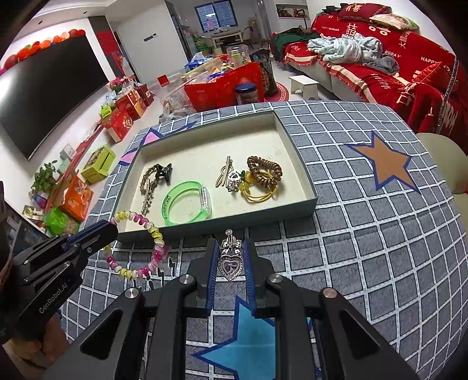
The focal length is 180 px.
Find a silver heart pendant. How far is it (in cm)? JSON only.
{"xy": [230, 265], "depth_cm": 12.2}
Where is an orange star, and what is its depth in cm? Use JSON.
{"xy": [377, 149], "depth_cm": 23.5}
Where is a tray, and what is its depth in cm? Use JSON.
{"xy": [197, 152], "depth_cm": 32.6}
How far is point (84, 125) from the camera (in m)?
1.654
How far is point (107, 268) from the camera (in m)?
0.226
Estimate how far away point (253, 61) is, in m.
0.662
